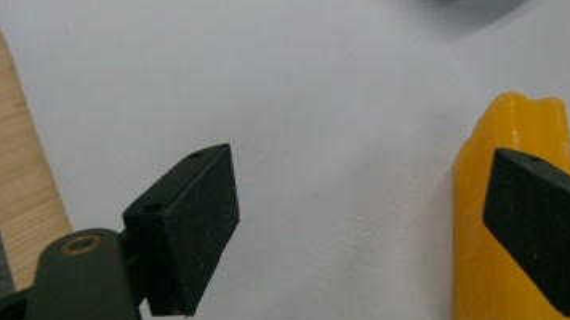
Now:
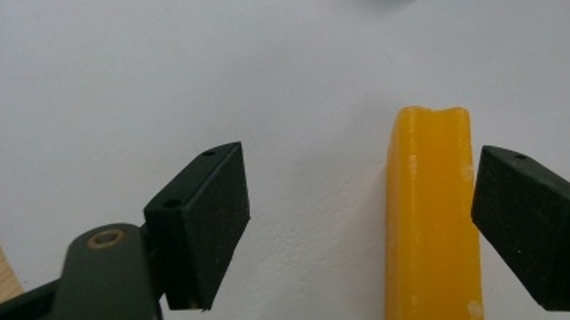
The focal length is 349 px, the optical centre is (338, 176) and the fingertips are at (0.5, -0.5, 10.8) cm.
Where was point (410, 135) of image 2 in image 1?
[511, 115]
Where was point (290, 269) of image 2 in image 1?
[356, 252]
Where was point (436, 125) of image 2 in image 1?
[532, 110]
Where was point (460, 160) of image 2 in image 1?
[560, 140]
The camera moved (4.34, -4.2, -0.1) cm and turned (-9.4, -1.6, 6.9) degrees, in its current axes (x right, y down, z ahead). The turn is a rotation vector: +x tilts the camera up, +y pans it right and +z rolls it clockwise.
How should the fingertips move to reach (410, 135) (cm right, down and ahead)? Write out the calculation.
In image 1: (511, 115)
Lens distortion: small
With the camera's turn undone = (511, 115) rotated by (9.4, 1.6, -6.9) degrees = (519, 30)
Parallax in x = 519 - 410 = 109 px
Pixels from centre = 519 - 338 = 181 px
Depth = (focal length * move right - pixels from centre * move ahead) / parallax = (349 * 4.34 - 181 * (-0.1)) / 109 = (1514.66 - (-18.1)) / 109 = 1532.76 / 109 = 14.1 cm
Right of the camera = (x - centre x) * depth / focal length = (410 - 338) * 14.1 / 349 = 2.9 cm
Down from the camera = (y - centre y) * depth / focal length = (135 - 176) * 14.1 / 349 = -1.7 cm
Offset = (right, down, depth) - fingertips = (2.9, -1.7, 14.1) - (0.5, -0.5, 10.8) = (2.4, -1.2, 3.3) cm
Between the fingers? no
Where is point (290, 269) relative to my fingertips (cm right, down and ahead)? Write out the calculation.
In image 1: (356, 252)
Lens distortion: small
With the camera's turn undone = (356, 252) rotated by (9.4, 1.6, -6.9) degrees = (371, 191)
Parallax in x = 371 - 290 = 81 px
Pixels from centre = 371 - 338 = 33 px
Depth = (focal length * move right - pixels from centre * move ahead) / parallax = (349 * 4.34 - 33 * (-0.1)) / 81 = (1514.66 - (-3.3)) / 81 = 1517.96 / 81 = 18.7 cm
Right of the camera = (x - centre x) * depth / focal length = (290 - 338) * 18.7 / 349 = -2.6 cm
Down from the camera = (y - centre y) * depth / focal length = (269 - 176) * 18.7 / 349 = 5.0 cm
Offset = (right, down, depth) - fingertips = (-2.6, 5.0, 18.7) - (0.5, -0.5, 10.8) = (-3.1, 5.5, 7.9) cm
Between the fingers? no
